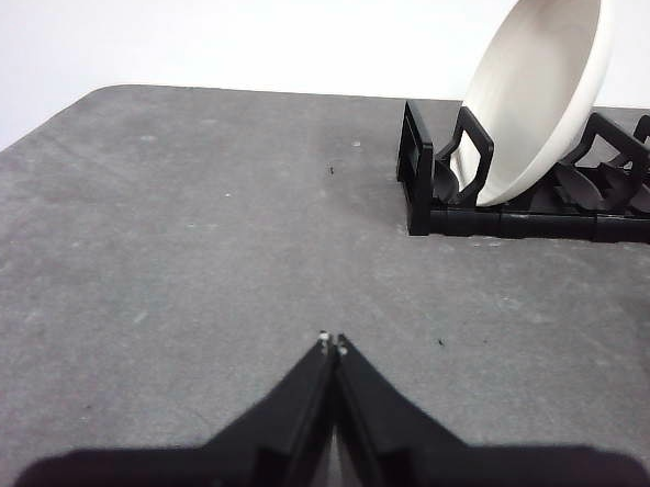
What's the z-distance of the spot at pixel 38,169 from the camera?
(1) 75.7 cm
(2) 48.9 cm
=> (2)
Give me the depth of the spot at pixel 221,194.
(1) 21.3 cm
(2) 45.9 cm
=> (2)
please estimate depth for the spot at pixel 637,71
(1) 72.6 cm
(2) 122.5 cm
=> (1)
Can you tell how far the spot at pixel 616,262 is from the camera?
(1) 38.5 cm
(2) 20.3 cm
=> (1)
Please tell me whether the spot at pixel 462,431 or the spot at pixel 612,257 is farther from the camera.
(1) the spot at pixel 462,431
(2) the spot at pixel 612,257
=> (2)
I want to know how far the spot at pixel 382,229 is from the camera.
(1) 41.8 cm
(2) 11.5 cm
(3) 21.9 cm
(4) 79.9 cm
=> (1)
How far are the spot at pixel 637,71 and the spot at pixel 382,229 from each other?
(1) 56.4 cm
(2) 36.2 cm
=> (1)
